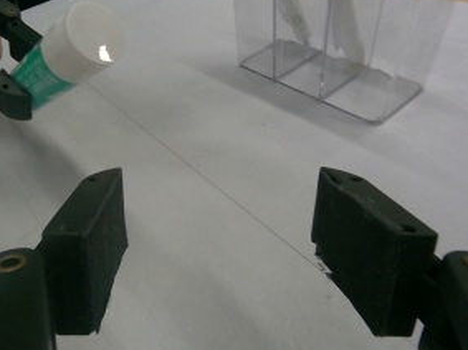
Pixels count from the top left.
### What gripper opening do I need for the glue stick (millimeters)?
24

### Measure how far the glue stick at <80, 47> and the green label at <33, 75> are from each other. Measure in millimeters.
37

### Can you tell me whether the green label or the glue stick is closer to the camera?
glue stick

